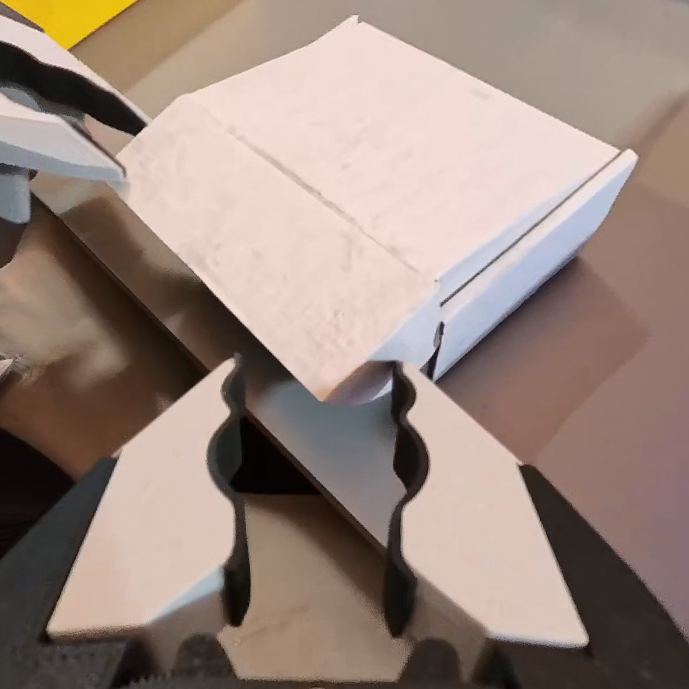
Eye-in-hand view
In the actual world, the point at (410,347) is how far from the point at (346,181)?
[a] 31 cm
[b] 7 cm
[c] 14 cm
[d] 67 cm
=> [b]
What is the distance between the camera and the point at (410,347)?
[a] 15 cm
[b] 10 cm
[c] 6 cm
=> [a]
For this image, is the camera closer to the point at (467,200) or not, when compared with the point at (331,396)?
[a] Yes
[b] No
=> [b]
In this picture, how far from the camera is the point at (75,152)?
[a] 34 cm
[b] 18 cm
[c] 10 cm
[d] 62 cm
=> [b]
